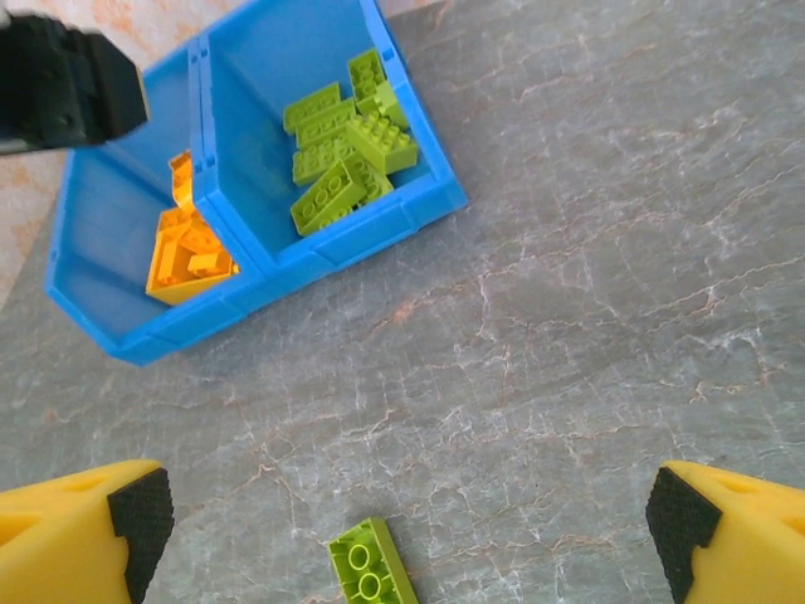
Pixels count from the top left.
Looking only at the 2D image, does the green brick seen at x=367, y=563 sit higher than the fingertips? No.
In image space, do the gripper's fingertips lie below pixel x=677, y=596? No.
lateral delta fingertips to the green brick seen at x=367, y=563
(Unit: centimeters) 2.3 centimeters left to line up with the green brick seen at x=367, y=563.
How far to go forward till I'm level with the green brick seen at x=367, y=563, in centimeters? The green brick seen at x=367, y=563: 11.5 centimeters.
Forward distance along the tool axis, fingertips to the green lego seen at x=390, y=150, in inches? About 13.1 inches along the axis.
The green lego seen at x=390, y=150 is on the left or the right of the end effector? Confirmed: left.
